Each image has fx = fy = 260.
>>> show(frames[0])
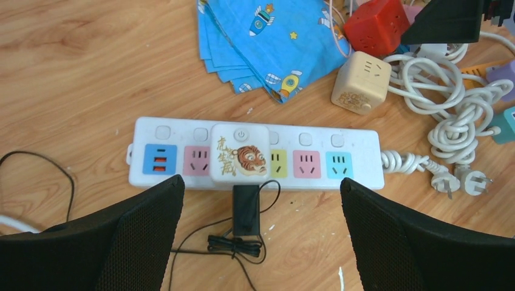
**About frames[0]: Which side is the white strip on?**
Left

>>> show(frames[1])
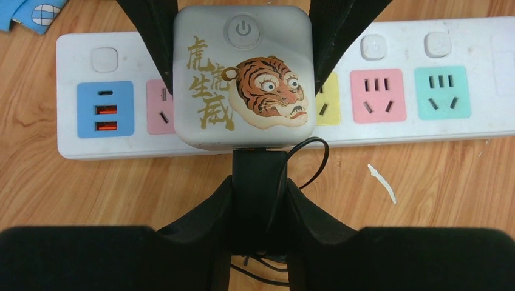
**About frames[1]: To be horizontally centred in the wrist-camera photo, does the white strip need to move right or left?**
Left

